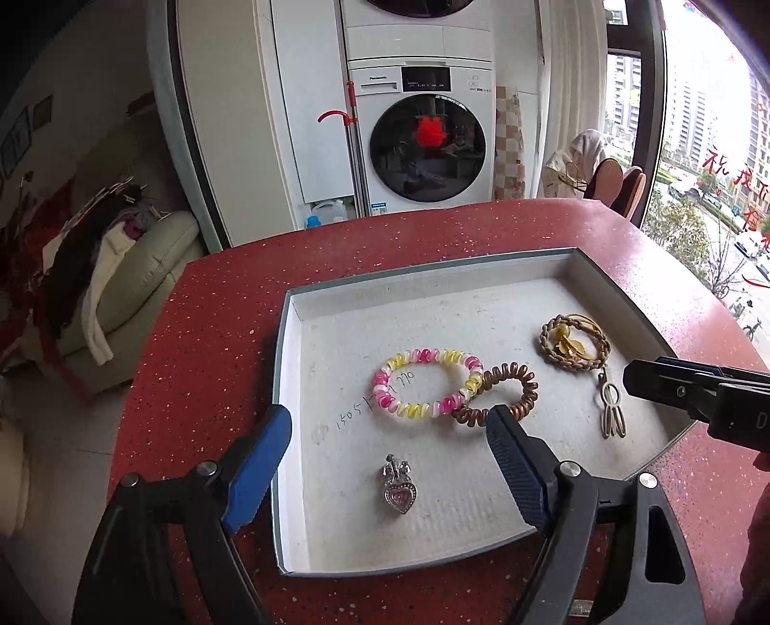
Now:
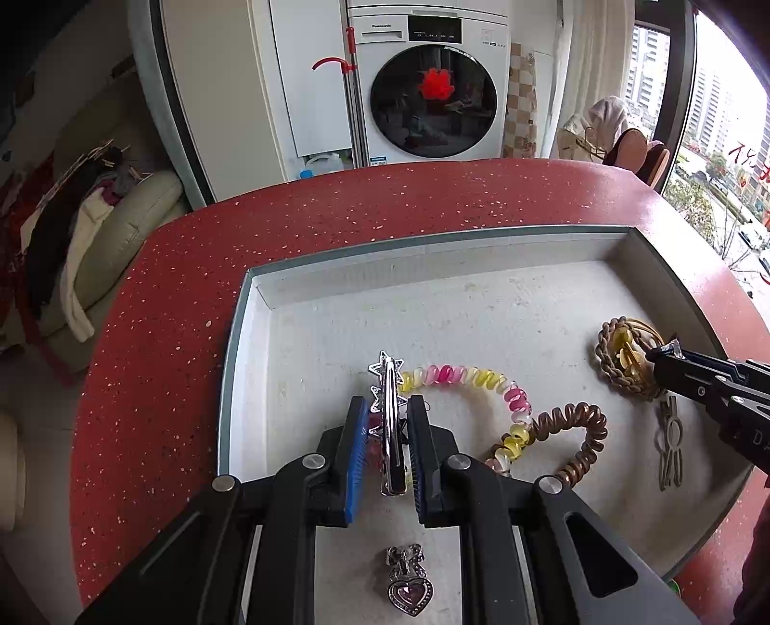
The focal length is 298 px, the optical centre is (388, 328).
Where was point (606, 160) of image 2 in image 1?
[586, 192]
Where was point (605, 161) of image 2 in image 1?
[585, 193]
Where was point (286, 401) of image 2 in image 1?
[314, 377]
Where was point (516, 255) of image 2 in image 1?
[477, 277]
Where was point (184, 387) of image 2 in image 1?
[233, 375]
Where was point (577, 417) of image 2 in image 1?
[510, 372]
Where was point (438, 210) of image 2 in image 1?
[423, 250]
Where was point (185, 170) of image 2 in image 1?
[202, 213]
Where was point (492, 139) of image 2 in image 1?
[483, 181]
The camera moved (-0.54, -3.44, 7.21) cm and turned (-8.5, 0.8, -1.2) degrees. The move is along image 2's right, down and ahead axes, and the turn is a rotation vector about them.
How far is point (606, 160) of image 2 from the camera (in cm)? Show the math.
In image 1: (586, 192)
Lens distortion: too large to triangulate
Depth by eye: about 61.7 cm
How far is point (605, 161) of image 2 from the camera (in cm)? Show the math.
In image 1: (585, 193)
Lens distortion: too large to triangulate
Depth by eye: about 62.0 cm
